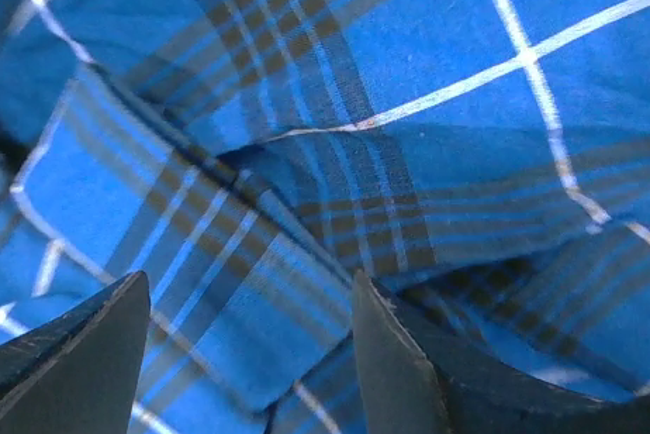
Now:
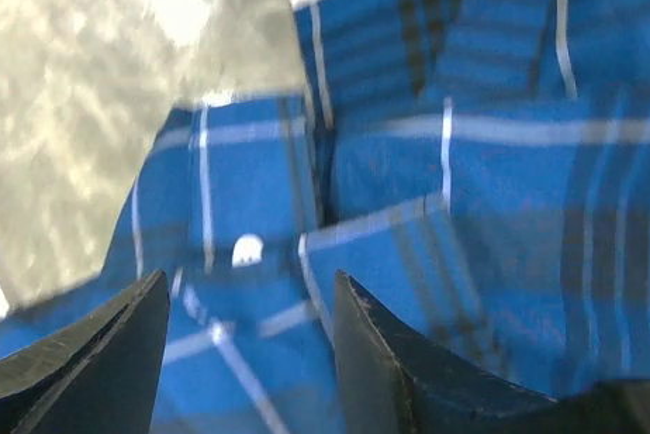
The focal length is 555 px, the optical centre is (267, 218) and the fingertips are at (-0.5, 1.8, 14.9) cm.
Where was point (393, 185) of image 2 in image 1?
[44, 94]
